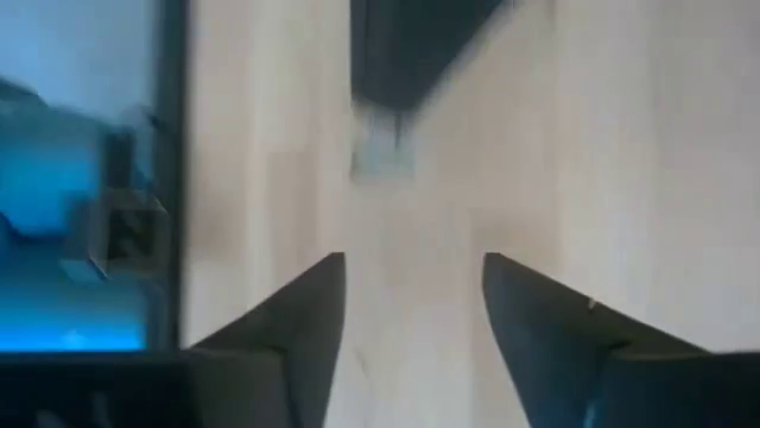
Q: How far is the block at (380, 155) laterally from where the fingertips are? Answer in a sentence.
A: My estimate is 1.0 cm to the left.
Q: Project the fingertip-to-block at (380, 155) vector onto the approach axis: how long is it? Tell me briefly.
A: Close to 13.9 cm.
